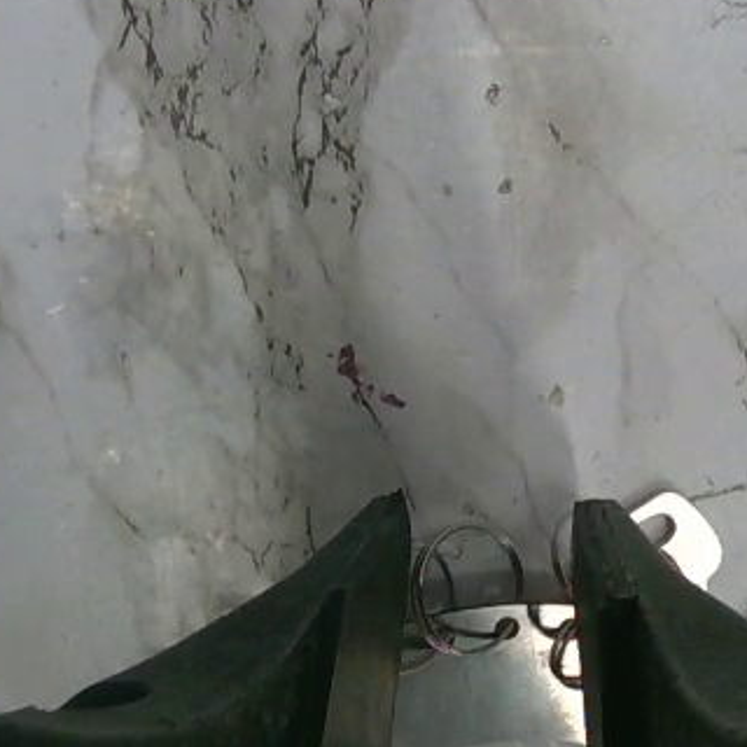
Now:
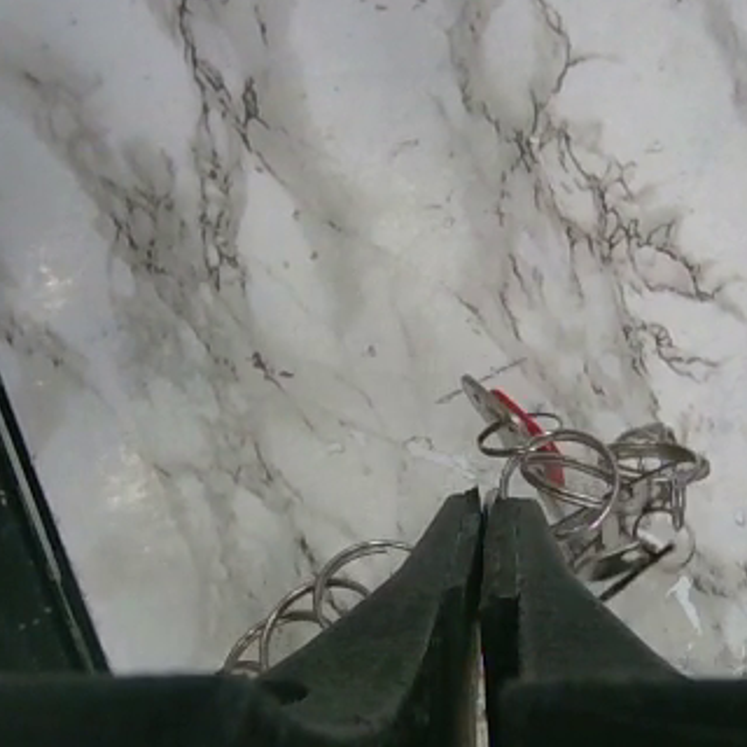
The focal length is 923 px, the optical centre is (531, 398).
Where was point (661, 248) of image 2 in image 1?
out of view
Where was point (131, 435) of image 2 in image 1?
[80, 444]
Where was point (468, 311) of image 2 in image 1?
[744, 365]
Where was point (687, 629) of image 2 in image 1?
out of view
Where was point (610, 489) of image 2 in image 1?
out of view
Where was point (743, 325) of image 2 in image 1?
out of view
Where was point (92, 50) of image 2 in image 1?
out of view
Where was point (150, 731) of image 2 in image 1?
on the gripper
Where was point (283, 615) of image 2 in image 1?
out of view
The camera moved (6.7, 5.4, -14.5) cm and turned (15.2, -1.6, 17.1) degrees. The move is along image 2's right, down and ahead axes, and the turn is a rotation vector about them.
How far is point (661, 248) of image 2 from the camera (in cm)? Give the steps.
In image 1: out of view, so can't triangulate
Estimated depth ≈ 32.0 cm
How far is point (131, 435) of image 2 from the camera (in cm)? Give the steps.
In image 1: (80, 444)
Lens distortion: small
Without the rotation = (80, 444) rotated by (-15.2, 1.6, -17.1) degrees = (154, 831)
Disparity in y = 831 - 435 = 396 px
Pixels from centre = 831 - 398 = 433 px
Depth = (focal length * move down - pixels from centre * move ahead) / disparity = (923 * 5.4 - 433 * (-14.5)) / 396 = (4984.2 - (-6278.5)) / 396 = 11262.7 / 396 = 28.4 cm
